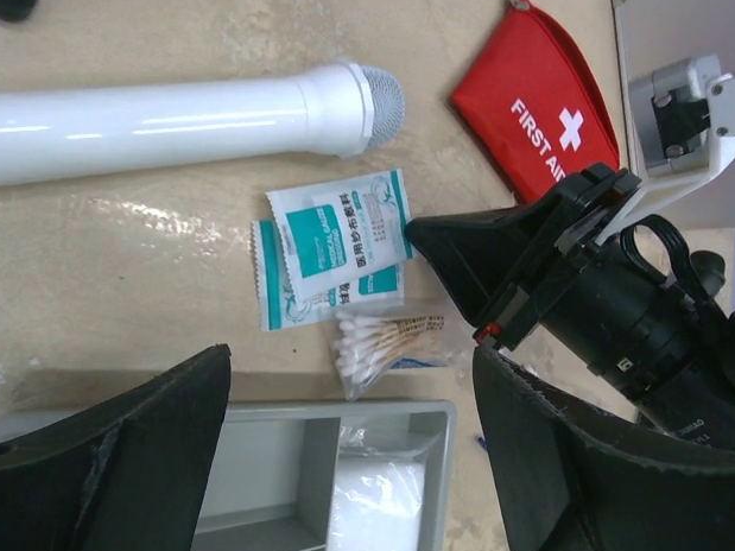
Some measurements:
Estimate how far from the lens pixel (356, 499) is. Tell me briefly. -> 256 millimeters or so.
Pixel (528, 460) or pixel (480, 261), farther from camera? Tell me briefly. -> Pixel (480, 261).
Compute the norm of the vector from pixel (429, 480) to pixel (202, 76). Tell me briefly. -> About 259 millimeters, straight-line.
Which of these is closer to the viewer: pixel (202, 76) or pixel (429, 480)? Answer in a sentence. -> That's pixel (202, 76).
